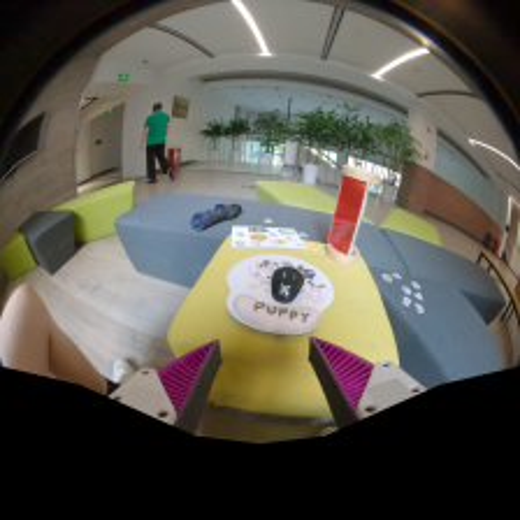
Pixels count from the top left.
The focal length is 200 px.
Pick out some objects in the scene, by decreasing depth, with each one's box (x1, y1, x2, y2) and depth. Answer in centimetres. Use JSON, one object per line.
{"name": "green potted plant", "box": [200, 121, 225, 160], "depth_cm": 534.2}
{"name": "green potted plant", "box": [223, 118, 251, 162], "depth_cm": 527.0}
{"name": "green potted plant", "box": [253, 111, 288, 165], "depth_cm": 516.1}
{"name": "green potted plant", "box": [292, 107, 339, 186], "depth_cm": 320.7}
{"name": "green potted plant", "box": [376, 121, 420, 202], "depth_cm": 297.4}
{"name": "green bench", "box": [255, 181, 337, 214], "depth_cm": 127.3}
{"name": "green bench", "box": [378, 209, 441, 246], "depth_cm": 121.8}
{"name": "blue-gray ottoman", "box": [114, 193, 332, 288], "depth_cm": 77.9}
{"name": "red hourglass", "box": [327, 165, 381, 265], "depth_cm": 46.3}
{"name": "black computer mouse", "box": [272, 267, 304, 304], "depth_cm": 37.9}

